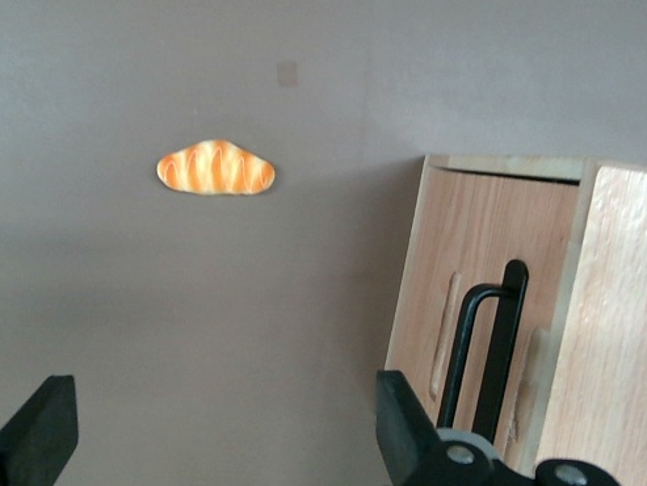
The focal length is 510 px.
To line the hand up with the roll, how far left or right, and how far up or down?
37mm to the left and 10mm up
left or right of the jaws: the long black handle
right
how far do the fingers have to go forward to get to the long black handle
191mm
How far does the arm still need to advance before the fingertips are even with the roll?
423mm
